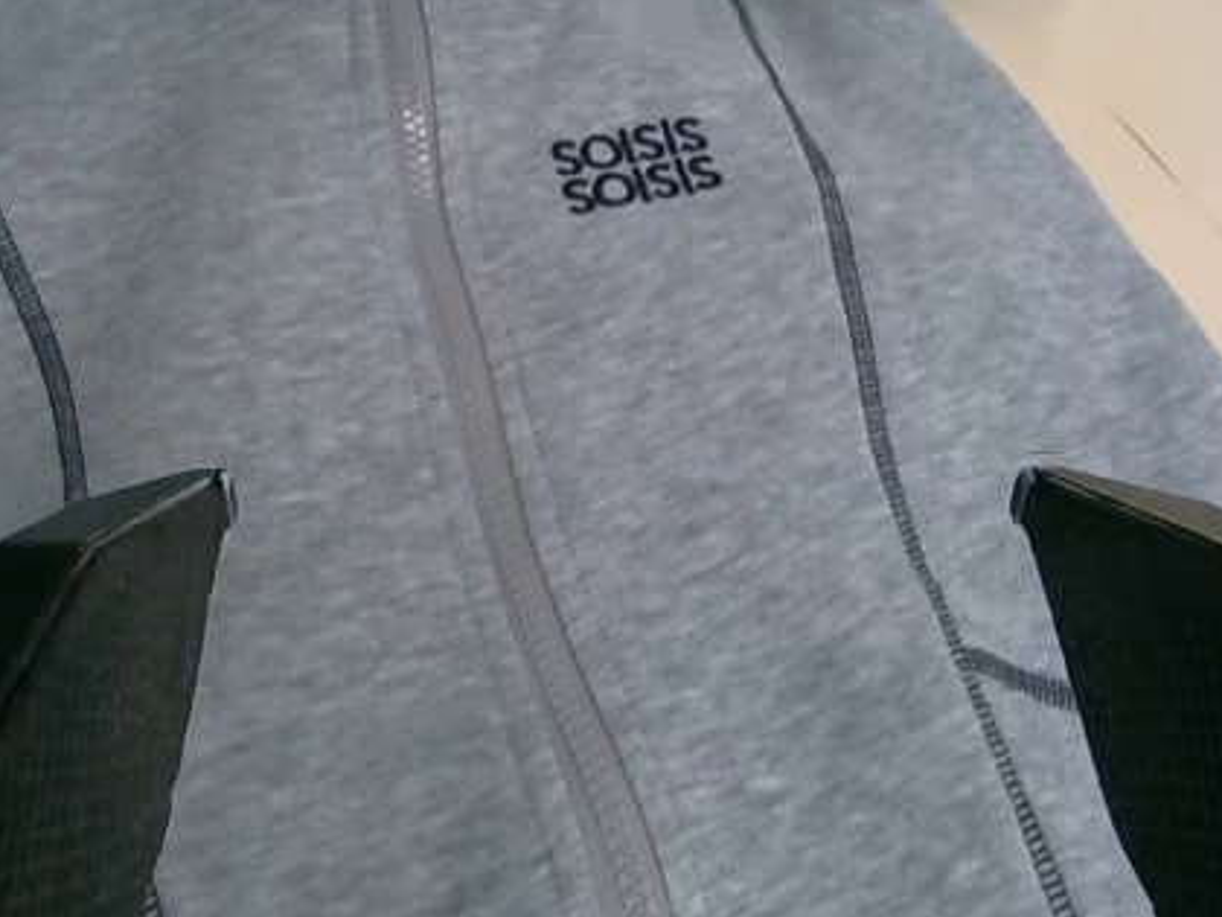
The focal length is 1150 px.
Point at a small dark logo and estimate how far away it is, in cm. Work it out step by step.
Pixel: (641, 167)
Endpoints: (561, 180), (712, 149)
Apparent span = √((712 − 561)² + (180 − 149)²) = 154 px
Physical span ≈ 4.0 cm
Distance = focal length × physical span / apparent span = 1150 × 4.0 / 154 = 29.9 cm
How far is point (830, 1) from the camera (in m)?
0.333
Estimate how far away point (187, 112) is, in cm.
27.5
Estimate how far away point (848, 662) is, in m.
0.220
